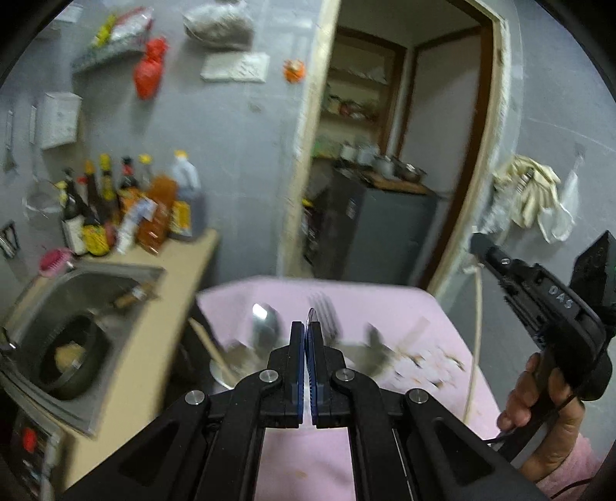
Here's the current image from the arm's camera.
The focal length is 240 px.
Q1. Say which is nearer to the lens: the surface at <422, 352> or the surface at <208, 269>.
A1. The nearer one is the surface at <422, 352>.

Q2. What distance is the surface at <380, 99> from the camera at? No need to be exact.
A2. About 161 cm.

Q3. How far back from the surface at <134, 288> is the surface at <211, 218> along the optical axis? No need to be exact.
A3. by 26 cm

Q4. How far from the camera would you say the surface at <409, 83> is? No need to be exact.
A4. I'd say 134 cm.

Q5. From where this photo was taken, how far away is the surface at <267, 140>? No need to be exact.
A5. Estimated at 59 cm.

